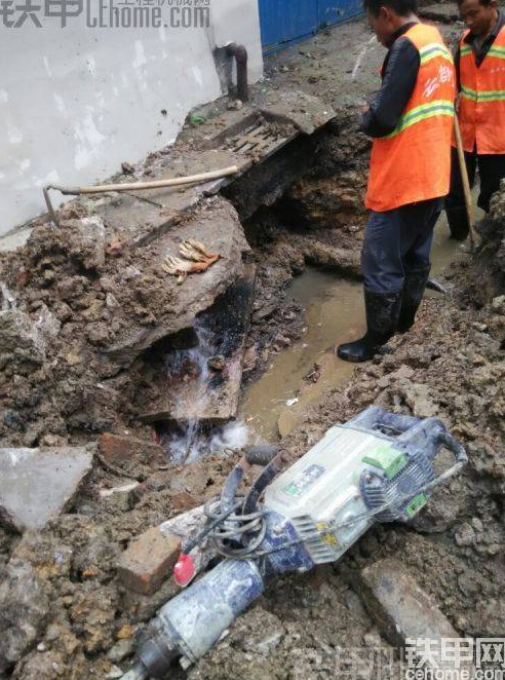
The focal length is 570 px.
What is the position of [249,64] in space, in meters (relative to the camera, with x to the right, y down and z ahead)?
(-0.03, -2.85, 5.83)

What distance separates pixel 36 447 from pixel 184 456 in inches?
44.5

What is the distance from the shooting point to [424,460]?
2.09m

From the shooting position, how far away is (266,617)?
77.2 inches

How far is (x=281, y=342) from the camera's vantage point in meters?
4.75

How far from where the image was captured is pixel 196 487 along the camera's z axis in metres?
3.06

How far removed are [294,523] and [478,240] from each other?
322 centimetres

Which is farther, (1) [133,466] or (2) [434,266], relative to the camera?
(2) [434,266]

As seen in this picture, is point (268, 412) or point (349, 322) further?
point (349, 322)

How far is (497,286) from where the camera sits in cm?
365

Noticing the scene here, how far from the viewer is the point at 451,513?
7.28ft

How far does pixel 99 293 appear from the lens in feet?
11.9

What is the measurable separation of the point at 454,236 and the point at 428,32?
2400mm

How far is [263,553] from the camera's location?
1931mm

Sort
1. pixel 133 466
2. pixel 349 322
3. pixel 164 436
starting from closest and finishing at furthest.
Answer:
pixel 133 466, pixel 164 436, pixel 349 322

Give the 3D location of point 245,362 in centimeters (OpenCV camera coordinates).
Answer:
(-5, 18, 453)

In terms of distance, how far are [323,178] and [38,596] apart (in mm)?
4792

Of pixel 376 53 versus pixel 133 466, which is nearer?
pixel 133 466

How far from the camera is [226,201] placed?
456 cm

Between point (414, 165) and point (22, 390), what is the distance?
2.61 metres

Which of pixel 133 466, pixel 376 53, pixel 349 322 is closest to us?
pixel 133 466

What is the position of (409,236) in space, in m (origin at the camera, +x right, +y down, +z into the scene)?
(1.03, -0.68, 3.71)

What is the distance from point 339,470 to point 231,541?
0.46m
